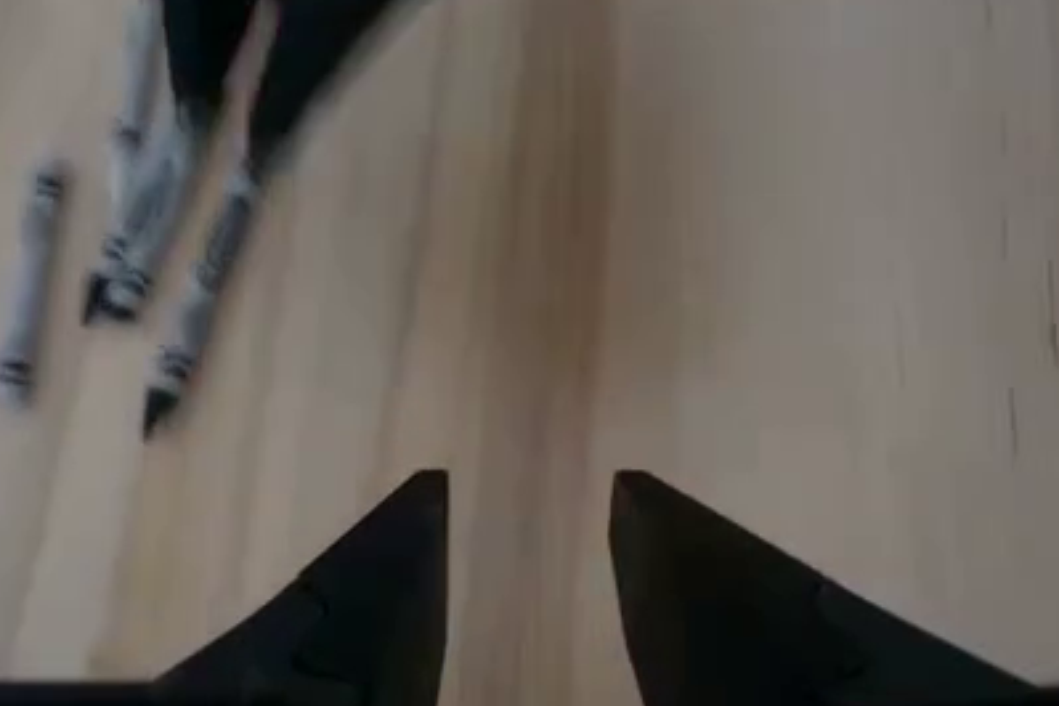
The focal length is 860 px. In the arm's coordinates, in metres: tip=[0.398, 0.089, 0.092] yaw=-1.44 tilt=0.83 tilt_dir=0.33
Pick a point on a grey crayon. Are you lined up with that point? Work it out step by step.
Grey crayon: at (17, 354)
Going straight down, the gripper lands at: (604, 628)
Gap right in the image ≈ -0.155 m
Gap up in the image ≈ 0.077 m
Image right, in the arm's axes = (cos(yaw), sin(yaw)) = (cos(-1.44), sin(-1.44)) = (0.130, -0.991)
Image up, in the arm's axes = (-sin(yaw), cos(yaw)) = (0.991, 0.130)
Move = gap right × image right + gap up × image up = -0.155 × (0.130, -0.991) + 0.077 × (0.991, 0.130) = (0.056, 0.164) m
Goal = tip + move = (0.398, 0.089) + (0.056, 0.164) = (0.454, 0.253) m
Distance to move = √(0.056² + 0.164²) = 0.173 m
Lined up (within 0.02 m)? 0.173 ≥ 0.02, so no
